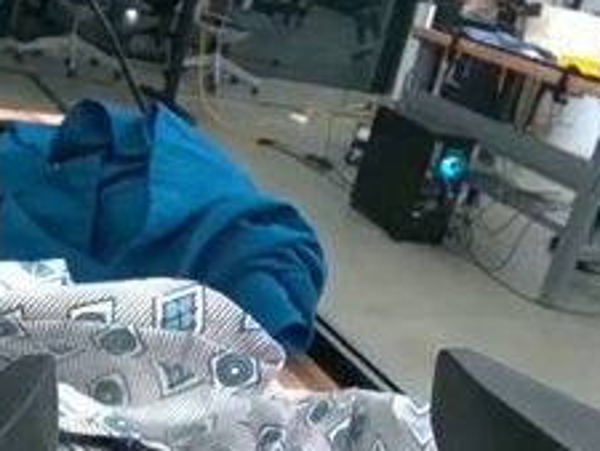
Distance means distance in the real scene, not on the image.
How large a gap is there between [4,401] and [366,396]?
31.3 cm

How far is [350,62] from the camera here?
15.053 ft

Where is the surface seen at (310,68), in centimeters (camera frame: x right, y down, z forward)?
(3.9, -80.4, 453.2)

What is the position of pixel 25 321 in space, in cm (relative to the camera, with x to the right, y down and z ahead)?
(-10.9, 3.8, 33.0)

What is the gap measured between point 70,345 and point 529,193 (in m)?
3.26

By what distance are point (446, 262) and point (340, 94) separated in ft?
5.10

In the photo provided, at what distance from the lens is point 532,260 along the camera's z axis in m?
3.49

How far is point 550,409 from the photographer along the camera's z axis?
0.09 metres

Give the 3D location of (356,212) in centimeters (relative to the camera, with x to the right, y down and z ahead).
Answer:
(21.6, -5.1, 360.3)

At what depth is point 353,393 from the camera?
38.6 centimetres

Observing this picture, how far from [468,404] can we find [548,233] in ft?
12.18

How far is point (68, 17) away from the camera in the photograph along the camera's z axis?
12.017 ft

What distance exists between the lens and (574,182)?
312.5 centimetres

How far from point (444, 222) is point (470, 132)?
1.181ft

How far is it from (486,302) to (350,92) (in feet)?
6.22

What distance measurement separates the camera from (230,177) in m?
0.58

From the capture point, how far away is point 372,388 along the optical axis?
1.665 feet

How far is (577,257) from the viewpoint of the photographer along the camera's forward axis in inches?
123.96
